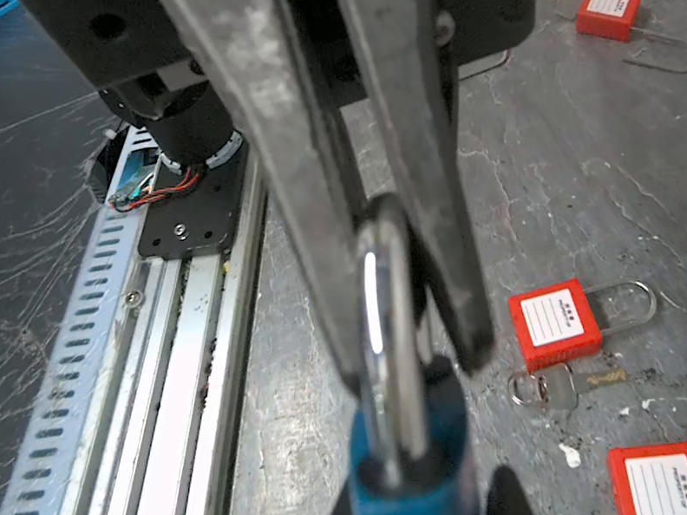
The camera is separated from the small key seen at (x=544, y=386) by 13 inches.
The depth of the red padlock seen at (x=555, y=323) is 13 inches.
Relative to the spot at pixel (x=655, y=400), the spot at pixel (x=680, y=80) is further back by 4 inches.
